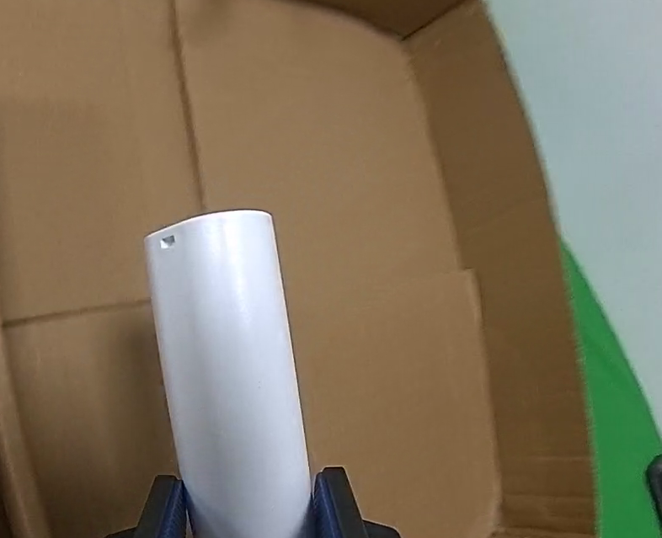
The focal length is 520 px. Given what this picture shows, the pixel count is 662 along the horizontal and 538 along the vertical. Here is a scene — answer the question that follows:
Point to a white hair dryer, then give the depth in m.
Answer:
(235,405), 0.102 m

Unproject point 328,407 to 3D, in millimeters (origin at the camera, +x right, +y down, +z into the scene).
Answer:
(-1, 61, 226)

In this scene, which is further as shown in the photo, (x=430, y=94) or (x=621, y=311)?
(x=621, y=311)

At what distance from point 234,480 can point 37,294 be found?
10.8 centimetres

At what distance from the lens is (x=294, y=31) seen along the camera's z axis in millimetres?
270

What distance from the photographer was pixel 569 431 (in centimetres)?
26.1

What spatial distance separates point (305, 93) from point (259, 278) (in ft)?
0.595

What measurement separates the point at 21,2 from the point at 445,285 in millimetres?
264

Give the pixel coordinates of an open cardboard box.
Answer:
(82, 120)

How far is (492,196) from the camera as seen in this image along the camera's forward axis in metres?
0.297

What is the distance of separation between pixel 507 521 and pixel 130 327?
0.255m

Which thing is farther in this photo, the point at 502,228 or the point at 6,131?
the point at 502,228

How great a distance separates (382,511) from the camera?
0.232 metres

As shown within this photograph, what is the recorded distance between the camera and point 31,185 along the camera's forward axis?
0.169m

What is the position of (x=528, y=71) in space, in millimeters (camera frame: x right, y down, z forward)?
(293, -293, 685)

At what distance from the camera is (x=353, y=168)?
0.891ft

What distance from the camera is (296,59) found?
26.5 centimetres

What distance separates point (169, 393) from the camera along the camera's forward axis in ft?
0.352
